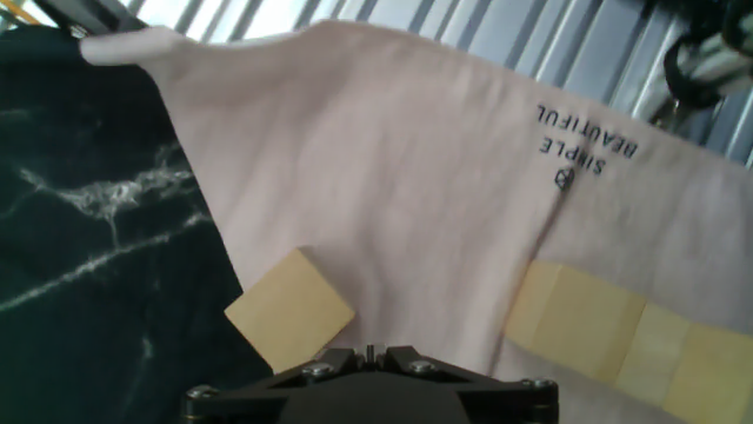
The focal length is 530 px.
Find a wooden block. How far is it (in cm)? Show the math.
Position in the image: (291, 313)
Edge pixels: (253, 347), (326, 282)
Span in pixels = √((326 − 253)² + (347 − 282)²) = 98 px
Physical span ≈ 6.0 cm
Depth = focal length × physical span / span in pixels = 530 × 6.0 / 98 = 32.4 cm
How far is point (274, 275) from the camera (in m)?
0.336
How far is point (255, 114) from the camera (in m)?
0.401
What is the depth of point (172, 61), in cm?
38.5
